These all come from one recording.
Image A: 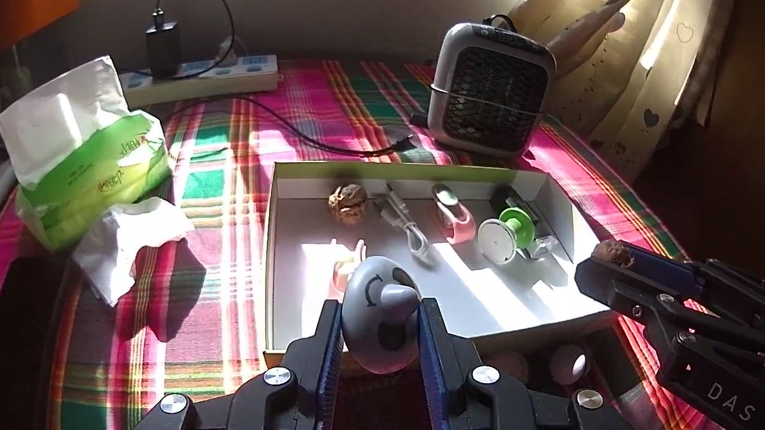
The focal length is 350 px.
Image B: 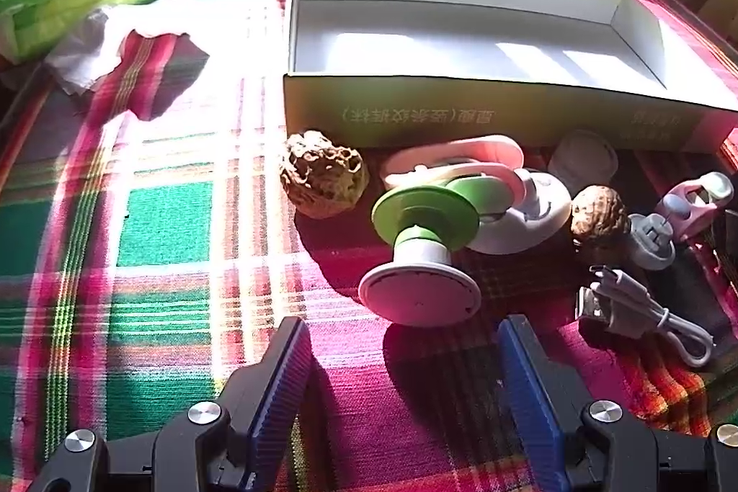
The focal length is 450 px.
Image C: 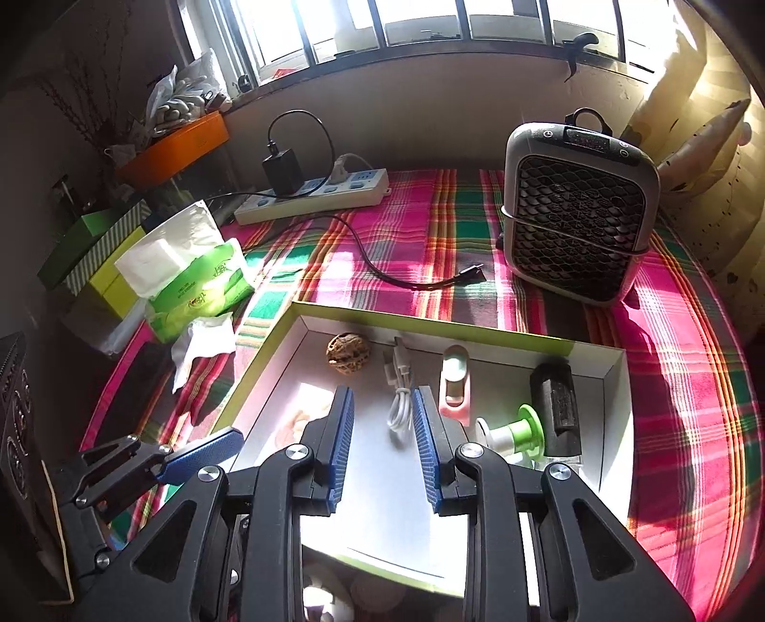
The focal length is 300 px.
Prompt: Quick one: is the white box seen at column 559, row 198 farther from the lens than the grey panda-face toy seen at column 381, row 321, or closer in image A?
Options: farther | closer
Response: farther

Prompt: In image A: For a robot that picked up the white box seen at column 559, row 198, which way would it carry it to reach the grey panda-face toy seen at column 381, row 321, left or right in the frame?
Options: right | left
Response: left

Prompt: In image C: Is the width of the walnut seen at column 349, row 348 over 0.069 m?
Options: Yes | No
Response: No

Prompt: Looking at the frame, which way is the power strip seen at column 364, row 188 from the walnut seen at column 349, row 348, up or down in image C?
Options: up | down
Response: up

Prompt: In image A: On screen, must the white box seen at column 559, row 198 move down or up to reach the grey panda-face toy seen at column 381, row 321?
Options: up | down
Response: down

